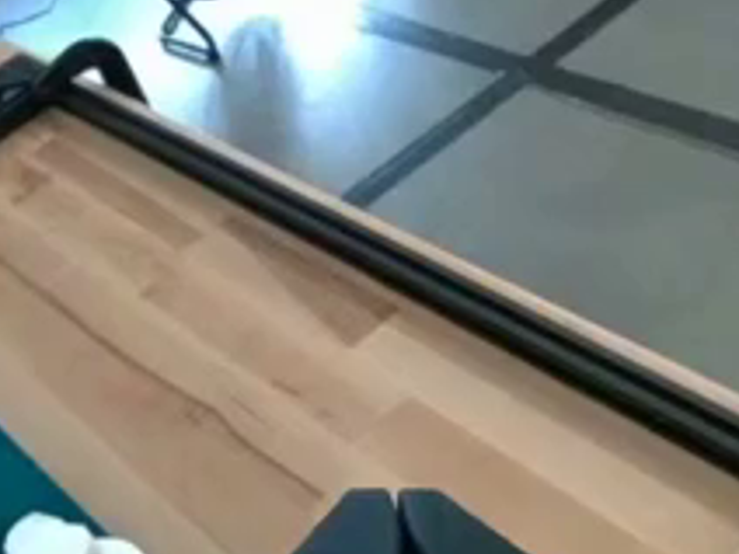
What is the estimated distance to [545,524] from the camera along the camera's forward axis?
20.87 inches

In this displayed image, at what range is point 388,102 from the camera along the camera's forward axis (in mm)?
2430

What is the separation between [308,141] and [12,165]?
1.499m

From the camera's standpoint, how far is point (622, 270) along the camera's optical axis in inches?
73.90

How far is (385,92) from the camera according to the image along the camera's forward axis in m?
2.459

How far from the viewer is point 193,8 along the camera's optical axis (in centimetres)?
300.9

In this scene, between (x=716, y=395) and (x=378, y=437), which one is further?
(x=378, y=437)

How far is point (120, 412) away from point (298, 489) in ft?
0.452

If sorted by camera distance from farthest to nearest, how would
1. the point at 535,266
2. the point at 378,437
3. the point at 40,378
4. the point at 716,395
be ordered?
the point at 535,266
the point at 40,378
the point at 378,437
the point at 716,395

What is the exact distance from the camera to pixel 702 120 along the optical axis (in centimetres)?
211.8

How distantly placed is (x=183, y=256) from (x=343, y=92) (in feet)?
5.857

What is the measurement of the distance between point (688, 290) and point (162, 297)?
48.75 inches

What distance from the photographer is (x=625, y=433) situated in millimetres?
557

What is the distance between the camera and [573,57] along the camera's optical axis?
7.783ft

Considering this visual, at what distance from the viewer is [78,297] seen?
756mm

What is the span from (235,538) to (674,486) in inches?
8.49

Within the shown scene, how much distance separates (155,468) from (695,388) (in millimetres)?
287

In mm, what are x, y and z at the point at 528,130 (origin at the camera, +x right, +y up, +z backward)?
(300, 277, -2224)

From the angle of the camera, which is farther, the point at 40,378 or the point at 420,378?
the point at 40,378

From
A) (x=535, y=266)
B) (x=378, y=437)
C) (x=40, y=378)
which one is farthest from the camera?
(x=535, y=266)

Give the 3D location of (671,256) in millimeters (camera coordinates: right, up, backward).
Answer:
(485, 31, -1872)

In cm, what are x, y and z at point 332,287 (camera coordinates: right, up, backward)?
(-2.3, -0.7, -69.5)
